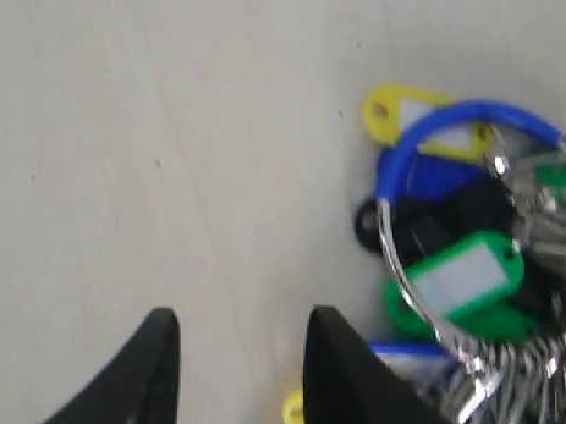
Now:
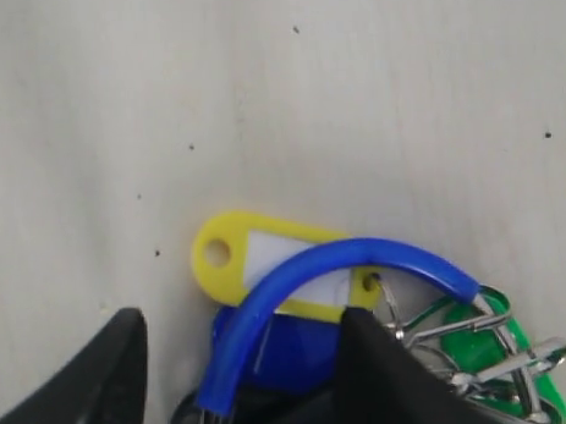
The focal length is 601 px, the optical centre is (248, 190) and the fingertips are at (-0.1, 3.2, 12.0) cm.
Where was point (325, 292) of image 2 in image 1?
[452, 136]
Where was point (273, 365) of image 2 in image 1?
[419, 181]
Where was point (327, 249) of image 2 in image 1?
[451, 110]
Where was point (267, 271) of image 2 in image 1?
[411, 126]
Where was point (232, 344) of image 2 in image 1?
[390, 174]
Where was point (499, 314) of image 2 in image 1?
out of view
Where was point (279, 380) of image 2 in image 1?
[423, 192]
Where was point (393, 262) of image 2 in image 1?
[497, 118]
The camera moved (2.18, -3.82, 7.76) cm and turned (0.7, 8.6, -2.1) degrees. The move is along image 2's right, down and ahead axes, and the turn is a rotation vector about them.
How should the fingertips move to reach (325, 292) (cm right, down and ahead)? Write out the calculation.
Match in image 1: (452, 136)
Lens distortion: small
Corrected for the turn = (452, 136) rotated by (-0.7, -8.6, 2.1) degrees = (357, 151)
Parallax in y = 151 - 292 = -141 px
Pixels from centre = 151 - 190 = -39 px
Depth = (focal length * move down - pixels from centre * move ahead) / parallax = (601 * (-3.82) - (-39) * 7.76) / (-141) = (-2295.82 - (-302.64)) / (-141) = -1993.18 / (-141) = 14.1 cm
Right of the camera = (x - centre x) * depth / focal length = (325 - 248) * 14.1 / 601 = 1.8 cm
Down from the camera = (y - centre y) * depth / focal length = (292 - 190) * 14.1 / 601 = 2.4 cm
Offset = (right, down, depth) - fingertips = (1.8, 2.4, 14.1) - (-0.1, 3.2, 12.0) = (1.9, -0.8, 2.1) cm
Is that point where the fingertips would close? no
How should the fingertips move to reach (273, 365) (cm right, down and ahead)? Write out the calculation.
Match in image 1: (419, 181)
Lens distortion: small
Corrected for the turn = (419, 181) rotated by (-0.7, -8.6, 2.1) degrees = (325, 193)
Parallax in y = 193 - 365 = -172 px
Pixels from centre = 193 - 190 = 3 px
Depth = (focal length * move down - pixels from centre * move ahead) / parallax = (601 * (-3.82) - 3 * 7.76) / (-172) = (-2295.82 - 23.28) / (-172) = -2319.1 / (-172) = 13.5 cm
Right of the camera = (x - centre x) * depth / focal length = (273 - 248) * 13.5 / 601 = 0.6 cm
Down from the camera = (y - centre y) * depth / focal length = (365 - 190) * 13.5 / 601 = 3.9 cm
Offset = (right, down, depth) - fingertips = (0.6, 3.9, 13.5) - (-0.1, 3.2, 12.0) = (0.7, 0.7, 1.5) cm
Is that point where the fingertips would close? maybe
